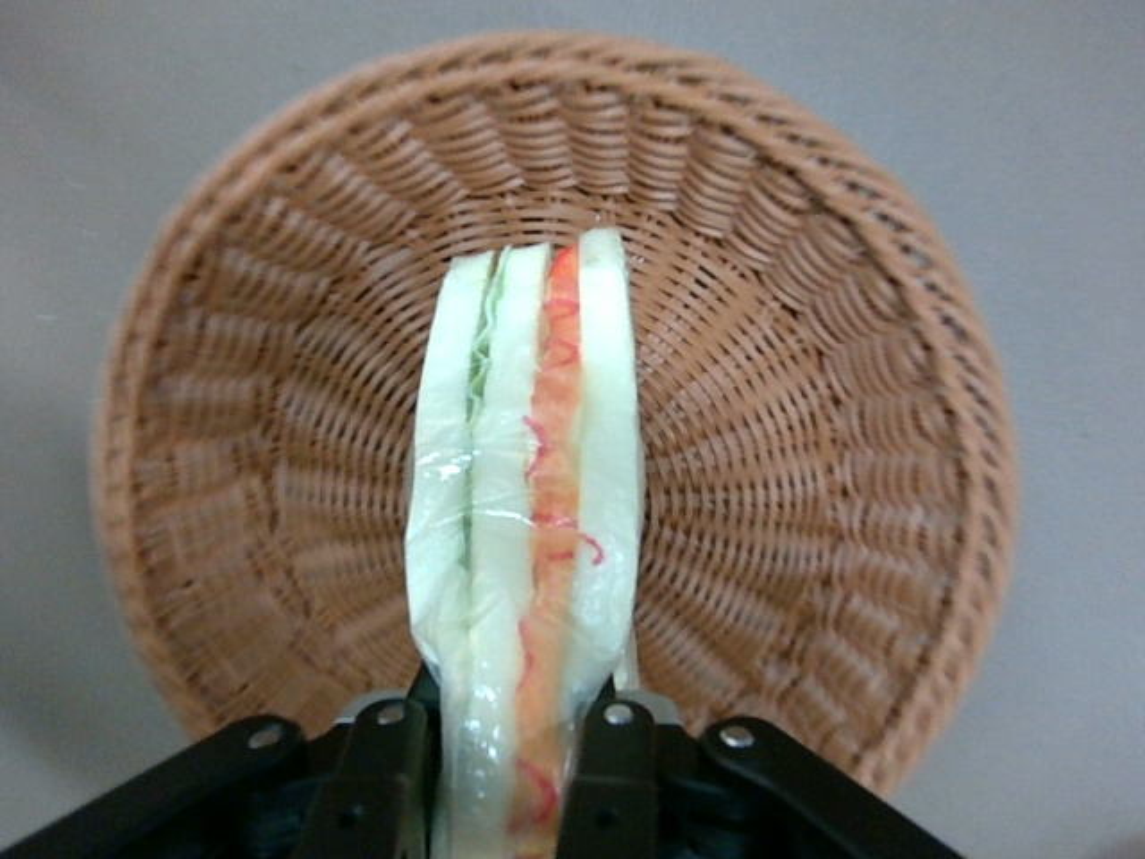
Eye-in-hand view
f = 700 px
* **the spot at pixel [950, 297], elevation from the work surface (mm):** 59
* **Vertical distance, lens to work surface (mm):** 266
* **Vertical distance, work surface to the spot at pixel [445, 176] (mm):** 27
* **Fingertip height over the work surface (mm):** 117
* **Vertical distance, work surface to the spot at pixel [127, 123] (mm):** 0
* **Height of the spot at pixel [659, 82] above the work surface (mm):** 57
